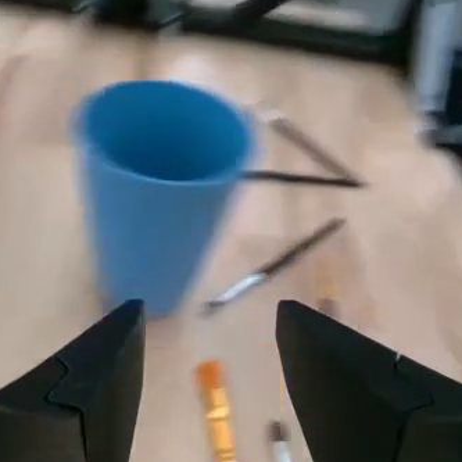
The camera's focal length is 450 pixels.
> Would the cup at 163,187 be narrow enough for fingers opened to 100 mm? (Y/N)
Y
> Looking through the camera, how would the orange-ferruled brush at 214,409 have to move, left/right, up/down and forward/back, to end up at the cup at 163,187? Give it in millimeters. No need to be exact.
Left 27 mm / up 114 mm / back 63 mm
